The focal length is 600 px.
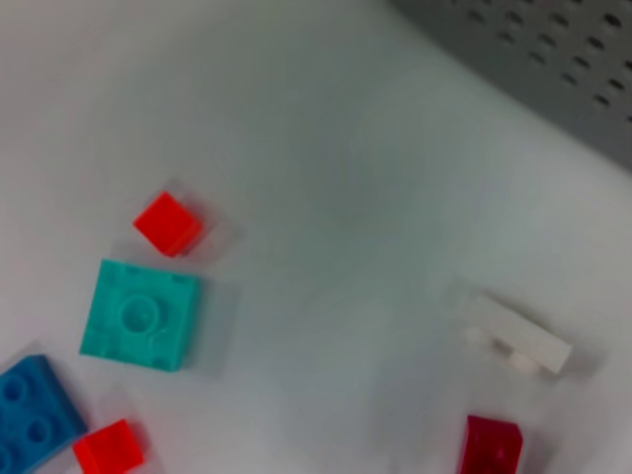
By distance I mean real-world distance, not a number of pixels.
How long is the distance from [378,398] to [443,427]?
2.2cm

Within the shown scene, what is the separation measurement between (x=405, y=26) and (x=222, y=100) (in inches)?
2.70

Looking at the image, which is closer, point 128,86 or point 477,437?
point 477,437

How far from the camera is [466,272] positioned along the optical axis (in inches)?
7.70

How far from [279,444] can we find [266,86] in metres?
0.121

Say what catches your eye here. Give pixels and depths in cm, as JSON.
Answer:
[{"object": "block", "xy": [491, 445], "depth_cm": 18.1}]

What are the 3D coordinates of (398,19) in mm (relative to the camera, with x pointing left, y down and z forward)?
(-27, -77, 208)

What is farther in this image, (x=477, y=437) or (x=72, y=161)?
(x=72, y=161)

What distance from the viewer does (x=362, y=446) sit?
7.51 inches

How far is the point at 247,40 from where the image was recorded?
0.703ft

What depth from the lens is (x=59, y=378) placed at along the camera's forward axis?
8.01 inches

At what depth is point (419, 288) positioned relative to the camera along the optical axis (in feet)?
0.644

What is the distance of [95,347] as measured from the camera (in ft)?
0.640

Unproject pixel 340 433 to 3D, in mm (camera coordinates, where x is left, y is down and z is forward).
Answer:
(-6, 61, 192)

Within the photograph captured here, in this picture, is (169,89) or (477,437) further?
(169,89)

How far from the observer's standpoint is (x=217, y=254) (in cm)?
20.4

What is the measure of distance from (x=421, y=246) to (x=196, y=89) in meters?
0.097

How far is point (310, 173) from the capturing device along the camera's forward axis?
205 millimetres
